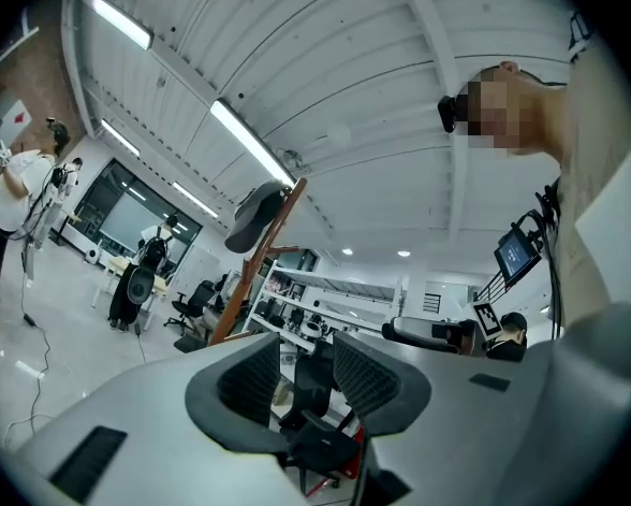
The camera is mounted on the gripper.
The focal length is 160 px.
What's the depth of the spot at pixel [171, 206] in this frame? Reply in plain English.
Maybe 3.7 m.
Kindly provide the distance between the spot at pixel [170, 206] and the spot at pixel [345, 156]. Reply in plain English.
Roughly 5.0 m in a straight line.
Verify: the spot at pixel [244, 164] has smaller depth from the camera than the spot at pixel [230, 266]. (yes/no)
Yes
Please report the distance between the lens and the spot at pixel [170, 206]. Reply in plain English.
3.7 m.
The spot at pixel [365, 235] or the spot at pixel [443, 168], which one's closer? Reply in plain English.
The spot at pixel [443, 168] is closer.
